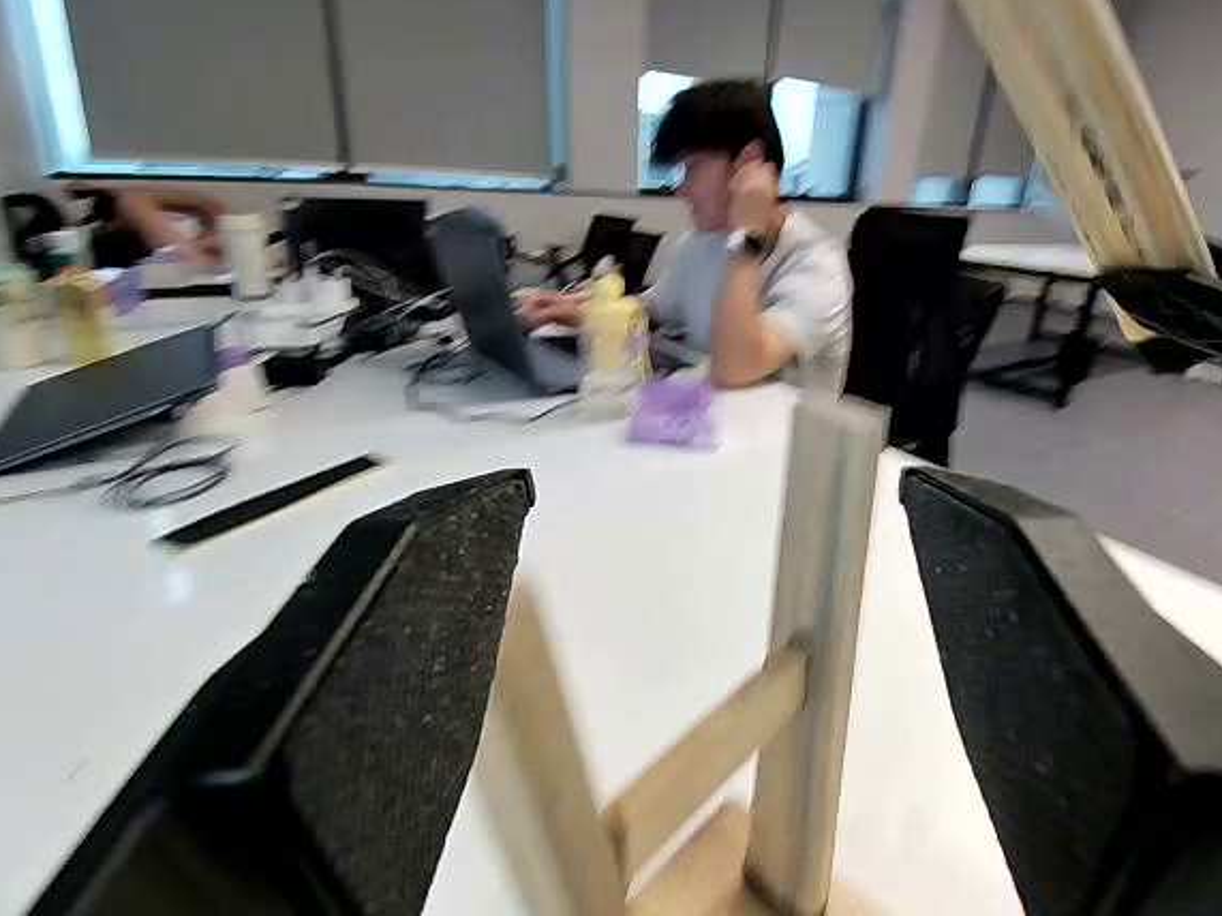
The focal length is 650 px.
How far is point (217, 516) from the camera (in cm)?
59.2
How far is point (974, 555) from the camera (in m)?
0.07
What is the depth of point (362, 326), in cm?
110.1
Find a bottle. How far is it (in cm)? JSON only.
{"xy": [613, 315], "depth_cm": 82.6}
